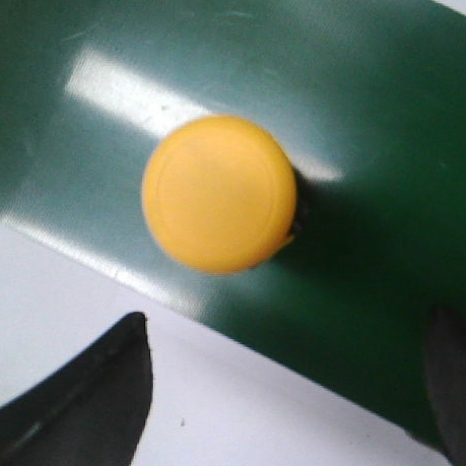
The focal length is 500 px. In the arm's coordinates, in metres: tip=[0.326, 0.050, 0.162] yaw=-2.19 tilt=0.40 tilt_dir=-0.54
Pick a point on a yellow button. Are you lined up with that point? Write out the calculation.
Yellow button: at (219, 187)
Where the gripper would land: (303, 300)
Error right in the picture ≈ -0.015 m
Error up in the picture ≈ 0.037 m
Picture right, in the arm's axes = (cos(yaw), sin(yaw)) = (cos(-2.19), sin(-2.19)) = (-0.580, -0.814)
Picture up, in the arm's axes = (-sin(yaw), cos(yaw)) = (0.814, -0.580)
Move = error right * picture right + error up * picture up = -0.015 * (-0.580, -0.814) + 0.037 * (0.814, -0.580) = (0.039, -0.009) m
Goal = tip + move = (0.326, 0.050) + (0.039, -0.009) = (0.365, 0.041) m
Length of the move = sqrt(0.039^2 + (-0.009)^2) = 0.040 m
Lined up (within 0.02 m)? 0.040 >= 0.02, so no
